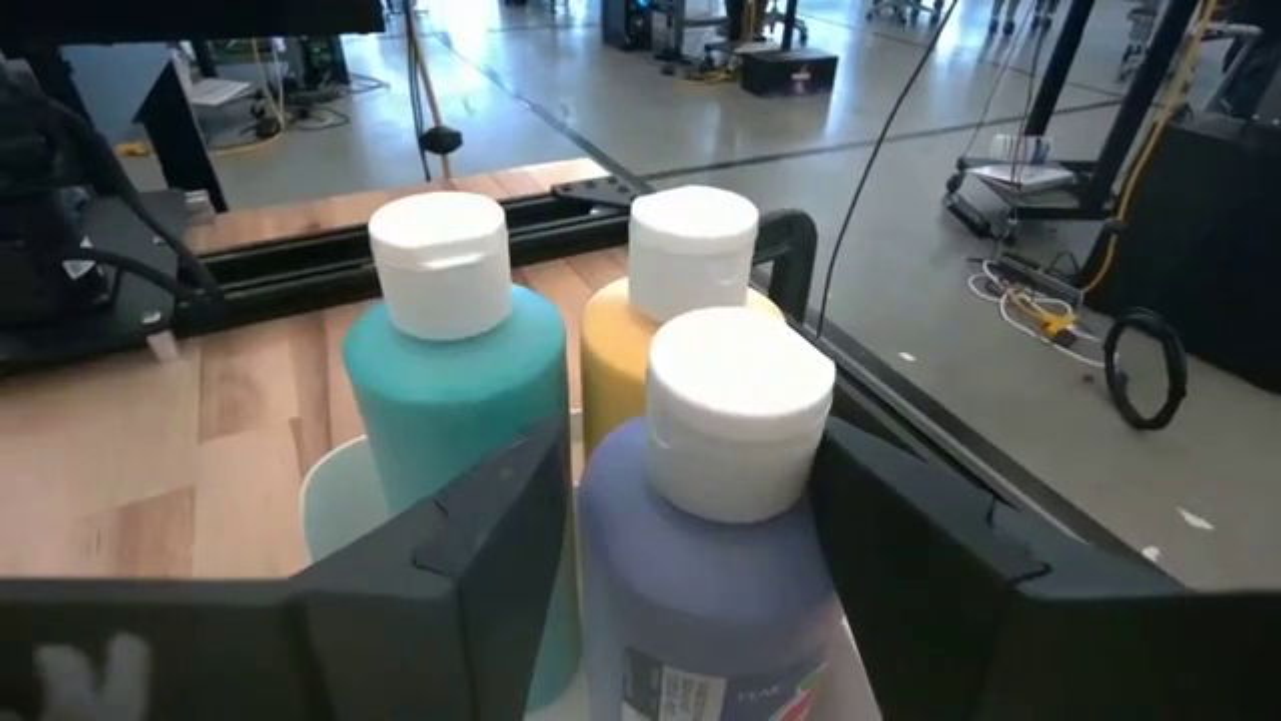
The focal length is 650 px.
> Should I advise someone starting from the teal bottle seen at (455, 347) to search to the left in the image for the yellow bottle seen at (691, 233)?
no
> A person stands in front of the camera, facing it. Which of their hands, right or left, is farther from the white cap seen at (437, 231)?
left
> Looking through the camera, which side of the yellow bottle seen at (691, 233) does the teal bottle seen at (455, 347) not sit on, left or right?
right
